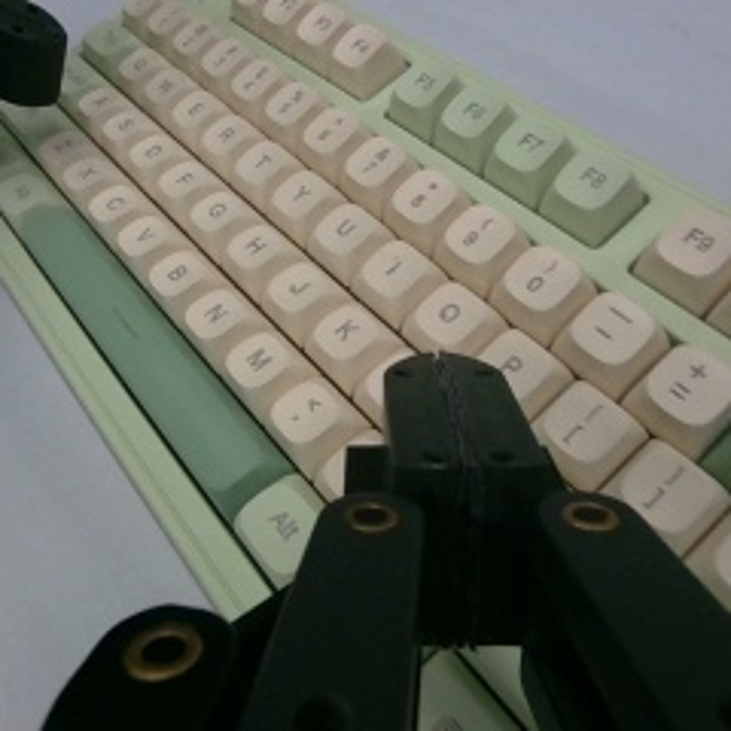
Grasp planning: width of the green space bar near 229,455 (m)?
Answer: Around 0.017 meters, I'd say.
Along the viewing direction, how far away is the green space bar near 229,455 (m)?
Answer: Roughly 0.142 meters.
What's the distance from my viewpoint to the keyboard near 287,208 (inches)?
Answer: The camera is 6.9 inches from the keyboard near 287,208.
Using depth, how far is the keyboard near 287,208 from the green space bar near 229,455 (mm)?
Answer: It's about 69 millimeters.
